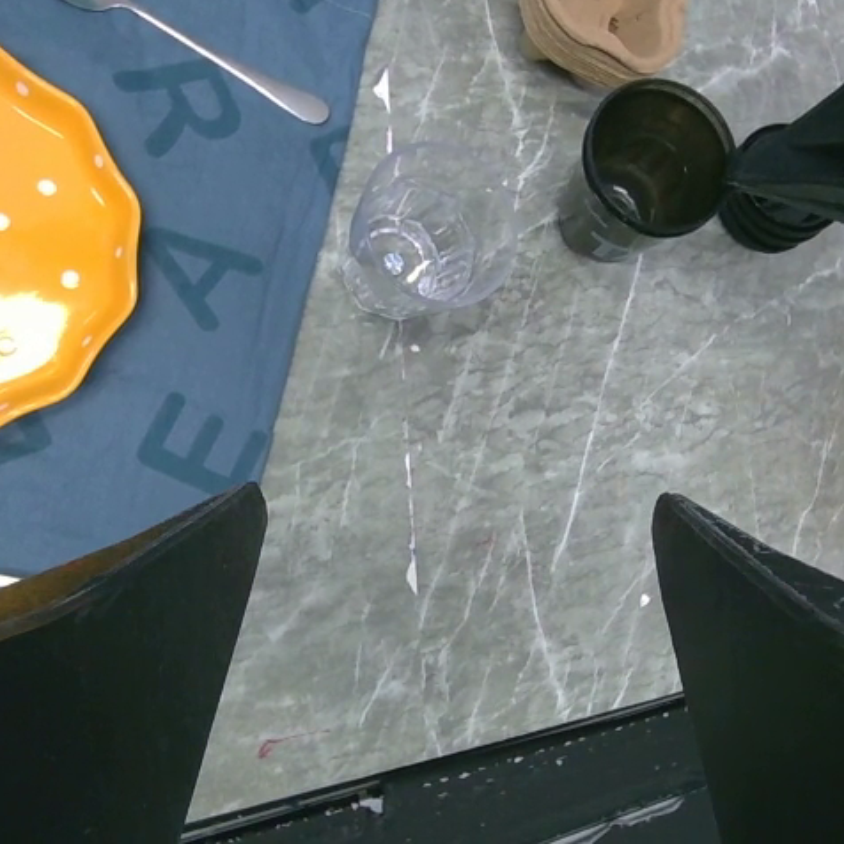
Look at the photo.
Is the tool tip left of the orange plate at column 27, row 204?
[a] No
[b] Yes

a

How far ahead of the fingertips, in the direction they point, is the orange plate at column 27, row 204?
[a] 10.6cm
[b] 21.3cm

b

